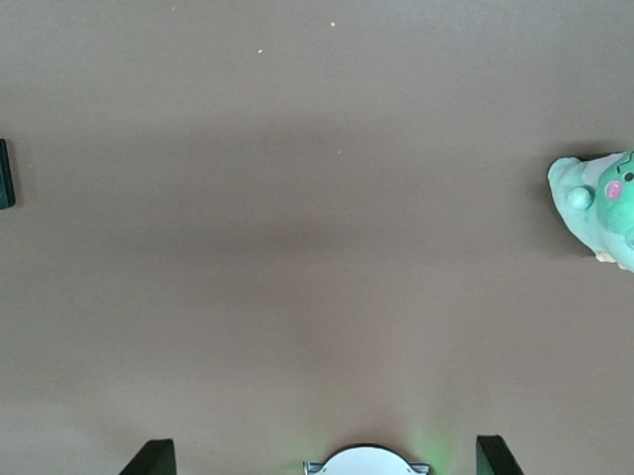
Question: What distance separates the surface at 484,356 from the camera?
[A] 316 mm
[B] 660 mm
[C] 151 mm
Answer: [B]

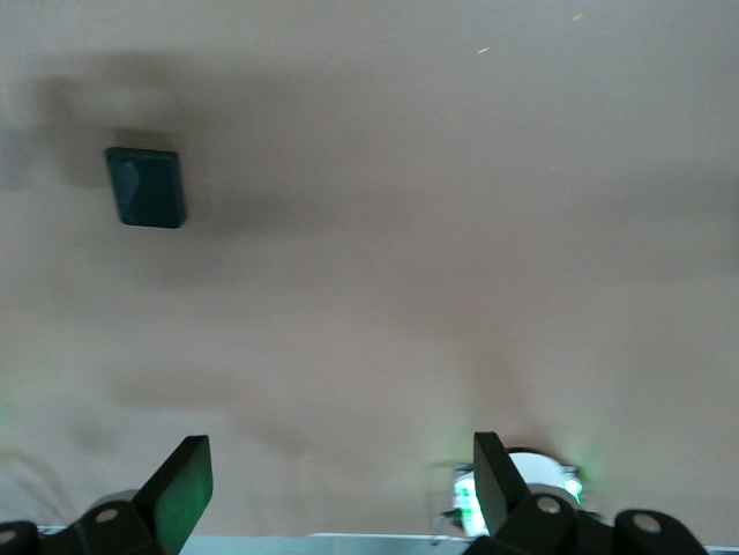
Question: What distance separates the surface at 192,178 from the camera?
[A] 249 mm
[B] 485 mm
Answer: [B]

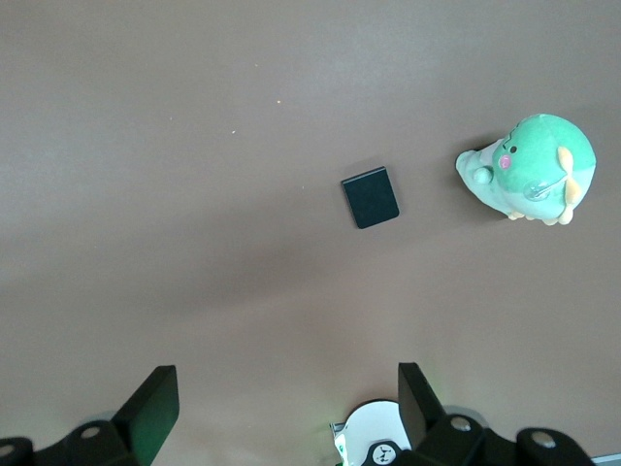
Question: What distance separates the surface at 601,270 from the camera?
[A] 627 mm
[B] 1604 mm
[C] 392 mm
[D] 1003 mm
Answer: [A]

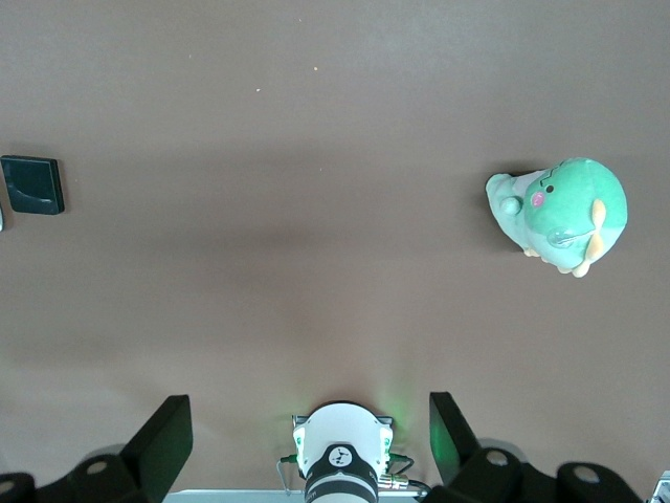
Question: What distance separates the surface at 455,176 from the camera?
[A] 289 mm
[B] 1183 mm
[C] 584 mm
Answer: [C]

